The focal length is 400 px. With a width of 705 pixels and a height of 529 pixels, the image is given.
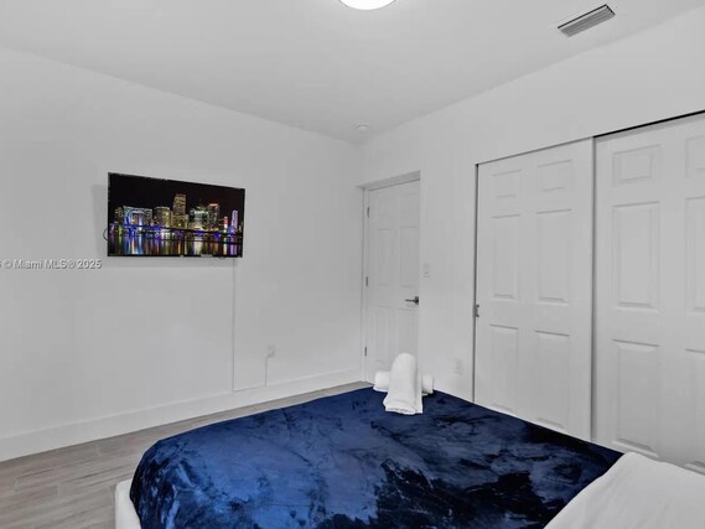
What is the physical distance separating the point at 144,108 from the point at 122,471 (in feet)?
8.32

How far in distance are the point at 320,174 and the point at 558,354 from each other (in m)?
2.67

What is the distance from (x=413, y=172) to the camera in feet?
12.3

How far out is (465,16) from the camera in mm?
2207

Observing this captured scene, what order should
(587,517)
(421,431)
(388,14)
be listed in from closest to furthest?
(587,517) → (421,431) → (388,14)

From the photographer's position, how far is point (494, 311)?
122 inches

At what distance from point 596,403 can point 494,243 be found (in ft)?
4.10

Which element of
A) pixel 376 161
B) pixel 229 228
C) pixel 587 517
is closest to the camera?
pixel 587 517

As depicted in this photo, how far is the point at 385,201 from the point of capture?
426 cm

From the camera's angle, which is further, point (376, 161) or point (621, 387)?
point (376, 161)

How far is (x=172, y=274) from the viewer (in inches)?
125

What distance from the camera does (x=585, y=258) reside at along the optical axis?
8.57 ft

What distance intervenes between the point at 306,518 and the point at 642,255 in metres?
2.35

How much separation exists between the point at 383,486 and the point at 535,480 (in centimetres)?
53

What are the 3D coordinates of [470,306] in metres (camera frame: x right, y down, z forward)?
(0.94, 0.34, 3.24)

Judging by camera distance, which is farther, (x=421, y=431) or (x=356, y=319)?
(x=356, y=319)

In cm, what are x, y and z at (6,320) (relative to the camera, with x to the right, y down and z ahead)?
(-222, 36, 250)

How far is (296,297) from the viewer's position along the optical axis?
3931mm

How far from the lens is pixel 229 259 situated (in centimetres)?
349

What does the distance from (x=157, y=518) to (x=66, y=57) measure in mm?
2862

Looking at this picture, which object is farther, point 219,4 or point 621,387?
point 621,387

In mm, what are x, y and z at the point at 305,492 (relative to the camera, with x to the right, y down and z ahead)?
(-153, 733, 1288)

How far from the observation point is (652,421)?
93.1 inches
